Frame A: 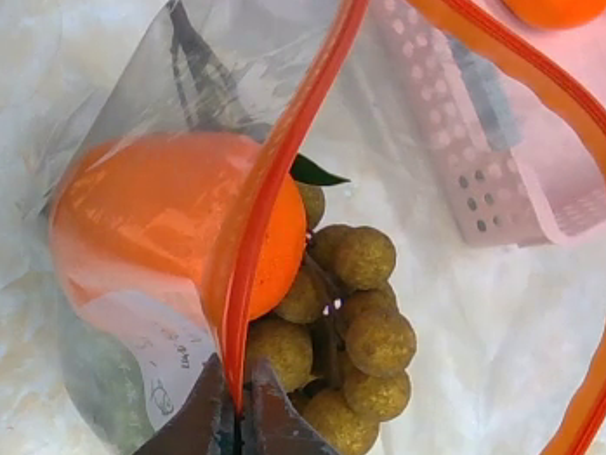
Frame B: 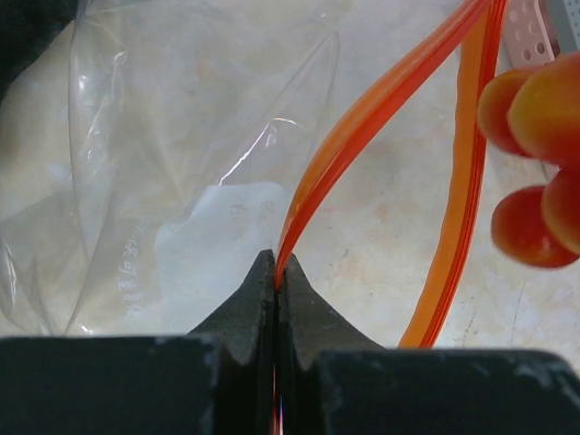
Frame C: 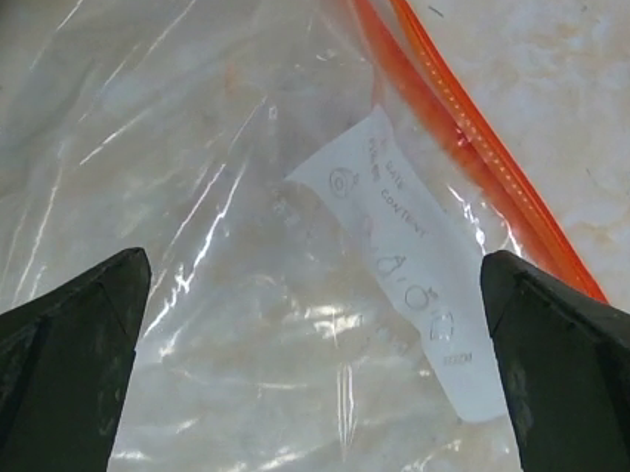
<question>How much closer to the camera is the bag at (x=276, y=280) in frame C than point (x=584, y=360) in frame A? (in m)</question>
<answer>0.248</answer>
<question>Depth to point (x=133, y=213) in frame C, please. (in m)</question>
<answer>0.235</answer>
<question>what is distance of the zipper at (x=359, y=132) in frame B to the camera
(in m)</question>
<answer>0.121</answer>
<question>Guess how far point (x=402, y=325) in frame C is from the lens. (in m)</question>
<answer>0.250</answer>
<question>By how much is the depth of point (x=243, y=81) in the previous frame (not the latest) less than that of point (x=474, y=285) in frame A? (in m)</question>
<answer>0.145</answer>
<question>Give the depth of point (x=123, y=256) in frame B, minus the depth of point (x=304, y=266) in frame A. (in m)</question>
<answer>0.076</answer>
